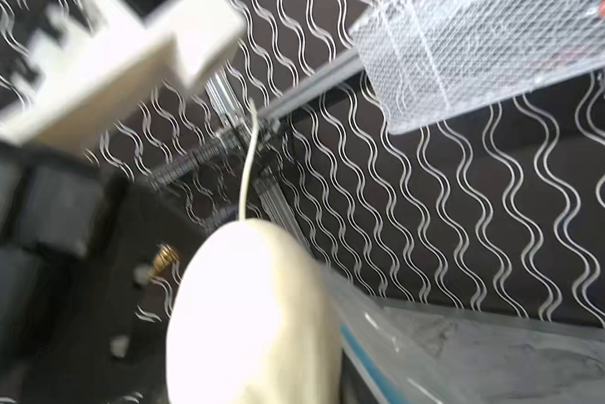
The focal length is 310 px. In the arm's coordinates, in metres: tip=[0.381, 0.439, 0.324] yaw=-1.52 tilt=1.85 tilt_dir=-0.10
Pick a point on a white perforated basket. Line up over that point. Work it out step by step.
White perforated basket: at (531, 6)
Spot straight below the gripper: (253, 371)
Gap right in the image ≈ 0.232 m
Gap up in the image ≈ 0.131 m
Image right, in the arm's axes = (cos(yaw), sin(yaw)) = (cos(-1.52), sin(-1.52)) = (0.051, -0.999)
Image up, in the arm's axes = (-sin(yaw), cos(yaw)) = (0.999, 0.051)
Move = gap right * image right + gap up * image up = 0.232 * (0.051, -0.999) + 0.131 * (0.999, 0.051) = (0.143, -0.225) m
New position = tip + move = (0.381, 0.439) + (0.143, -0.225) = (0.524, 0.214) m
Distance to move = sqrt(0.143^2 + (-0.225)^2) = 0.267 m
Lined up to begin with (within 0.02 m)? 0.267 >= 0.02, so no
